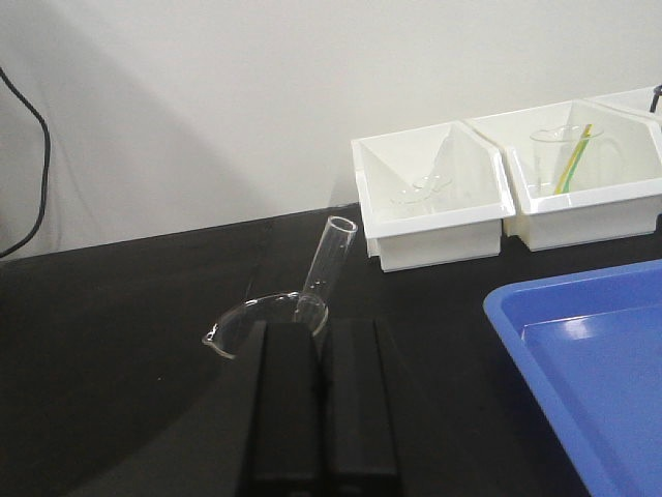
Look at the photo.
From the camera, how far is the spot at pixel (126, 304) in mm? 630
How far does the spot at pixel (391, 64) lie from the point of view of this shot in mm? 747
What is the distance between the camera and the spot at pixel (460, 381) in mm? 391
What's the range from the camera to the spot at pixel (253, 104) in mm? 774
